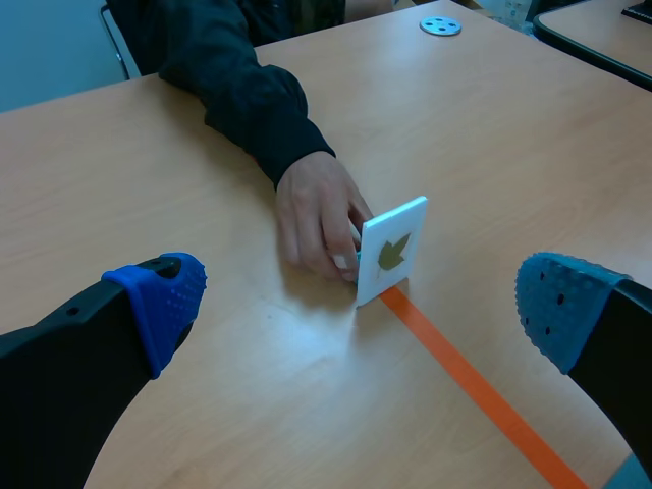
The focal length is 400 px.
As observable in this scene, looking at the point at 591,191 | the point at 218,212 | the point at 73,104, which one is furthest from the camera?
the point at 73,104

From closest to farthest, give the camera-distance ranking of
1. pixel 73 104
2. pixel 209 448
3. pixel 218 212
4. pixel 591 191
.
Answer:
pixel 209 448 → pixel 218 212 → pixel 591 191 → pixel 73 104

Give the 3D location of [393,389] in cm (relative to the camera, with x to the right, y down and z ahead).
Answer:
(4.8, 10.3, 30.0)

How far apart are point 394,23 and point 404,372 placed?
1.952ft

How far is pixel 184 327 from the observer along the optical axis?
4.08 inches

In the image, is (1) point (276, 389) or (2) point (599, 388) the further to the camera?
(1) point (276, 389)

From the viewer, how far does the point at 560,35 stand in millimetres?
681

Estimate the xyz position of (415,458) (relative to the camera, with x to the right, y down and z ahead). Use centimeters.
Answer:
(5.8, 14.1, 27.1)

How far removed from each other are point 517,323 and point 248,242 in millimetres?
248

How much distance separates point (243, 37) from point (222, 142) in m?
0.135

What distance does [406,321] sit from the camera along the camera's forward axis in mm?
334

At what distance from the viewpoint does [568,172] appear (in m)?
0.454

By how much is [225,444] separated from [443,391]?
0.530 ft

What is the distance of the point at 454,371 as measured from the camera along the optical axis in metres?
0.310

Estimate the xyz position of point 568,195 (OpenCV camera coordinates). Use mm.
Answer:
(260, -62, 432)

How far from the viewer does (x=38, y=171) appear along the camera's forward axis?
1.405ft

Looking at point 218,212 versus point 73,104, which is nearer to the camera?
point 218,212

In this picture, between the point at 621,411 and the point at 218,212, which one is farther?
the point at 218,212

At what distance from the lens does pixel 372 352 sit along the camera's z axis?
0.317 meters

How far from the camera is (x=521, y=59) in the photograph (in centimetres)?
60.8

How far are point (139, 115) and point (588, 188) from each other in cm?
53.5

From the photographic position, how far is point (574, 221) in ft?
1.342

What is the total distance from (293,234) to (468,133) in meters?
0.280
